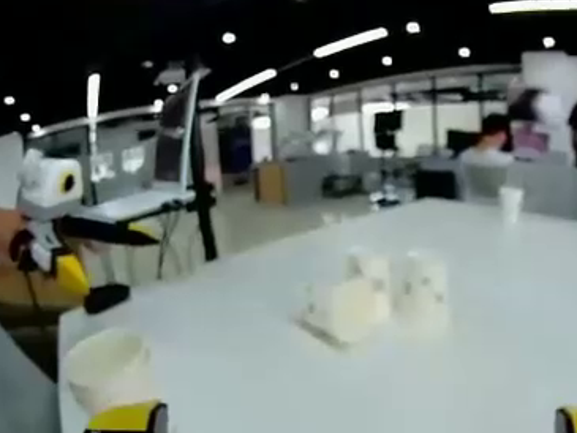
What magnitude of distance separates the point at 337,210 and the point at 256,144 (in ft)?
7.184

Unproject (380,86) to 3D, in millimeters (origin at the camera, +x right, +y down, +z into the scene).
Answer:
(1524, -2377, 5522)

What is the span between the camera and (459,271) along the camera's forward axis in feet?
1.659

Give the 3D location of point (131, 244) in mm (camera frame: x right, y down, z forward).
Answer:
(-209, 29, 410)

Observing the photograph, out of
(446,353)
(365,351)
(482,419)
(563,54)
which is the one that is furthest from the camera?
(563,54)

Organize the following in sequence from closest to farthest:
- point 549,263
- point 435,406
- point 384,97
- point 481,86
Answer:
point 435,406, point 549,263, point 481,86, point 384,97

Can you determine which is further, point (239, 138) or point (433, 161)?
point (239, 138)

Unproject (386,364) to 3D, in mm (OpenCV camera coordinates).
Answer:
(96, 149, 303)

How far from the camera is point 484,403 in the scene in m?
0.216

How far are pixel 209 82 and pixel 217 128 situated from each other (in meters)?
0.924

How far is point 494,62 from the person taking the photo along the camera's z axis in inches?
171.32

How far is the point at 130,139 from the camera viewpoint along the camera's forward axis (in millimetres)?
5882

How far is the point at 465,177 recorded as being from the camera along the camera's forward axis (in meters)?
2.076

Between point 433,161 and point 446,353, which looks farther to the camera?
point 433,161

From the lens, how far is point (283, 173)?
5.467 meters

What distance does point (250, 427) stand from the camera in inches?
9.57

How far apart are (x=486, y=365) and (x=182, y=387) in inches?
12.41

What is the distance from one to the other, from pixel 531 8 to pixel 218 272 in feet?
12.274

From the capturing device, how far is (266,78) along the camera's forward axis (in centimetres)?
588.0

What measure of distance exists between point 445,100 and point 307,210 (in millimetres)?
3115

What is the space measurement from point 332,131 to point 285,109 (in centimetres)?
100.3

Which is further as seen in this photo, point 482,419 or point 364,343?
point 364,343

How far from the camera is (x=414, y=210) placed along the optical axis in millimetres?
997
